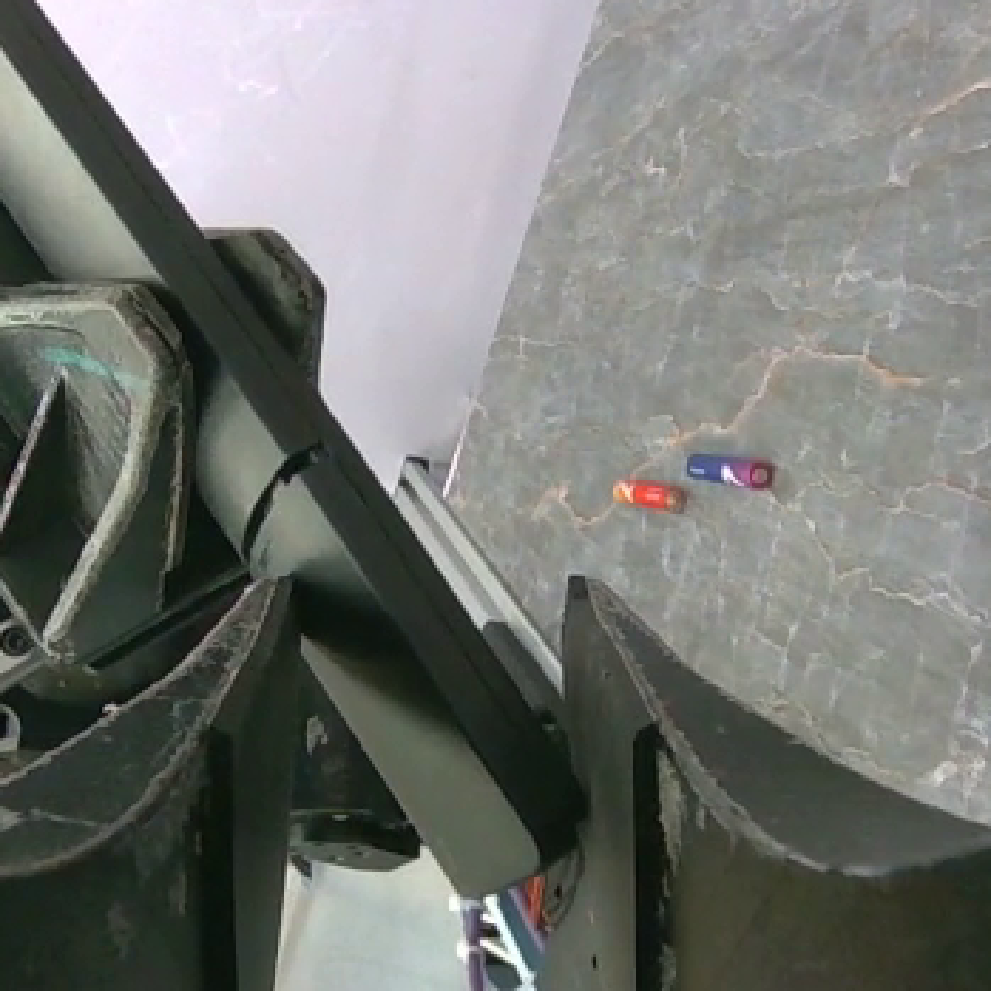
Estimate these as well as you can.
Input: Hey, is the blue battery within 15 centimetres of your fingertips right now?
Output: No
